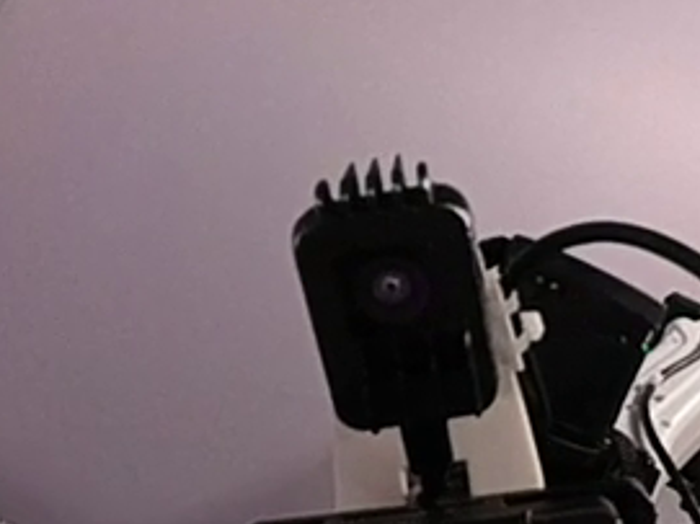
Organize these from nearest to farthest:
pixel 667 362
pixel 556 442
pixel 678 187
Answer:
1. pixel 556 442
2. pixel 667 362
3. pixel 678 187

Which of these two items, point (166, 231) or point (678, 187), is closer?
point (678, 187)

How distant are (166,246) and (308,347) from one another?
172 mm

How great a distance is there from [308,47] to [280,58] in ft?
0.096

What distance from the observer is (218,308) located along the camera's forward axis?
0.842 m

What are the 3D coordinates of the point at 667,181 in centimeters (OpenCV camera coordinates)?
(30.0, -8.0, 79.9)

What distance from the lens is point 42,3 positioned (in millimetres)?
883

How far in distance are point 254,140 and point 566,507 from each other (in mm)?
700

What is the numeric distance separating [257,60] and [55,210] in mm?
253

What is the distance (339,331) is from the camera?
185 mm

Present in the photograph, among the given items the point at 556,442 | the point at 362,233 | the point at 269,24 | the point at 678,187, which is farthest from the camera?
the point at 269,24

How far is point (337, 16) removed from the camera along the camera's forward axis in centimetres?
84.3

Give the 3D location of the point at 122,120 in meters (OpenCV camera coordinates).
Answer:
(-0.228, -0.145, 0.864)

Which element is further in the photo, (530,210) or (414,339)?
(530,210)

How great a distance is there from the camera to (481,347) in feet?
0.610

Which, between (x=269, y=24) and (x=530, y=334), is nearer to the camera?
(x=530, y=334)

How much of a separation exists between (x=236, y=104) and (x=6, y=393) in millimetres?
379

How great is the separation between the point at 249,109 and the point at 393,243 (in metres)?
0.695

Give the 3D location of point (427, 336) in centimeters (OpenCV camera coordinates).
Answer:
(1.6, 1.6, 18.5)

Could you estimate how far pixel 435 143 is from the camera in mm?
826

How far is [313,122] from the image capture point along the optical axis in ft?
2.758

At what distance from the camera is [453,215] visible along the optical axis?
173 mm

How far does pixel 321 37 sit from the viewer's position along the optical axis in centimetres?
84.4
